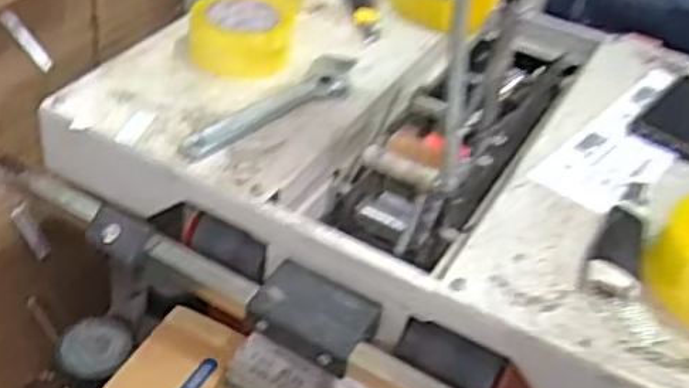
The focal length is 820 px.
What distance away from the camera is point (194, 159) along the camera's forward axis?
0.742 meters

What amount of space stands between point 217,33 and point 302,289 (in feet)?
1.081

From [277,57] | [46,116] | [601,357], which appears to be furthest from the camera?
[277,57]

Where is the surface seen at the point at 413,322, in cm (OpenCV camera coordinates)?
(5.5, 10.6, 69.5)

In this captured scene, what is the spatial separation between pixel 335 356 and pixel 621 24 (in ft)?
2.017

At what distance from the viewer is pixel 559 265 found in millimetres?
701

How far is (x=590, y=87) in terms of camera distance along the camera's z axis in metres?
0.919

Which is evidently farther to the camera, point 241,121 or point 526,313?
point 241,121

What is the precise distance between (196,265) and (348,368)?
0.163m

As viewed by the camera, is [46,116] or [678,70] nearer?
[46,116]

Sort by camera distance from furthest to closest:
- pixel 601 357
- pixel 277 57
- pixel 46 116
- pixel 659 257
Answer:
pixel 277 57, pixel 46 116, pixel 659 257, pixel 601 357

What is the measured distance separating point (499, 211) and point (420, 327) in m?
0.129

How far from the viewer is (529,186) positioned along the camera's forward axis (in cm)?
76.1

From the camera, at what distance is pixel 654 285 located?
2.249ft

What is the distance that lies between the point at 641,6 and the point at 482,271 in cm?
51.4

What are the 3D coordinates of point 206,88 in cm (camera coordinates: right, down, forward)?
(-14.7, -11.2, 84.9)

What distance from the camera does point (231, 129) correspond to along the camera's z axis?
0.778 metres

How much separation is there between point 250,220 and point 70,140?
0.663 ft

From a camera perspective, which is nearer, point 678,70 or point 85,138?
point 85,138

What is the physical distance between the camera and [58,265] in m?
1.066

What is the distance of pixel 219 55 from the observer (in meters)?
0.880

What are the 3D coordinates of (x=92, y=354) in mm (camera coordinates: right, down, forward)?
(-232, 148, 735)

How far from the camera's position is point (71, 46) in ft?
3.057
